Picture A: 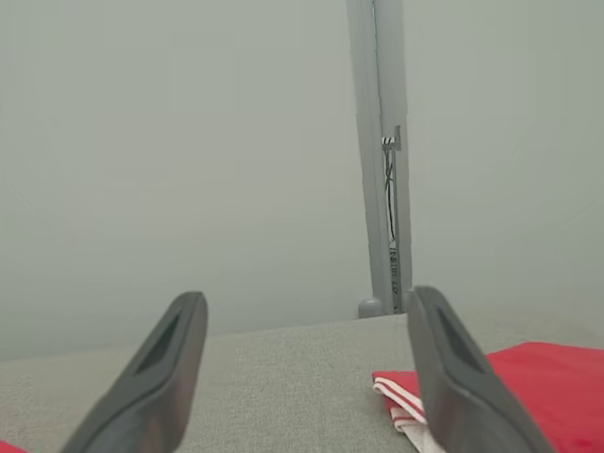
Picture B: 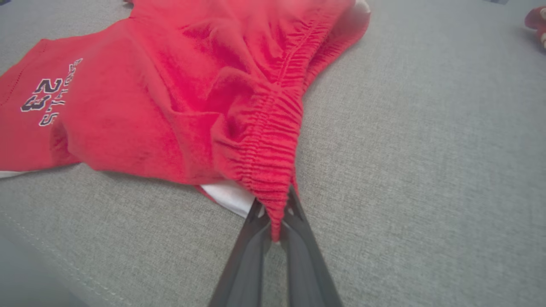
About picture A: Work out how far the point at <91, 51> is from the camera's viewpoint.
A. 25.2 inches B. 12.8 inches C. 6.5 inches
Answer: A
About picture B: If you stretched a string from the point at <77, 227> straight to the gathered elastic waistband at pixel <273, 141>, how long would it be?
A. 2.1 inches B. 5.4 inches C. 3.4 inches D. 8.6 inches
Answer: B
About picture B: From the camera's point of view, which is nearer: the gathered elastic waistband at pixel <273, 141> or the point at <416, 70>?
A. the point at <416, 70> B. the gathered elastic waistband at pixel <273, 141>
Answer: B
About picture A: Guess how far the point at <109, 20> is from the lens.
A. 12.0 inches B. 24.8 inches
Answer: B
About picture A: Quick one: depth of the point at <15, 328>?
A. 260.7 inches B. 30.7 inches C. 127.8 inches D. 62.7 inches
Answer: B
